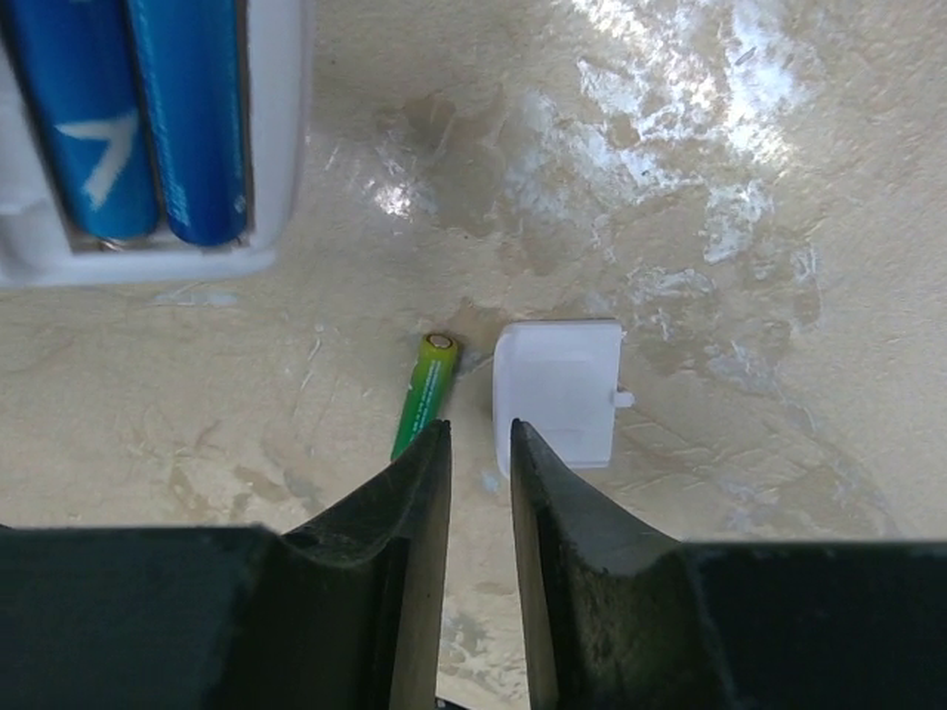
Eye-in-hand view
axial distance tip to the loose green battery ... 1.5 centimeters
the loose green battery sideways correction ... Left: 1.5 centimeters
the remote left-right relation to gripper ... Left
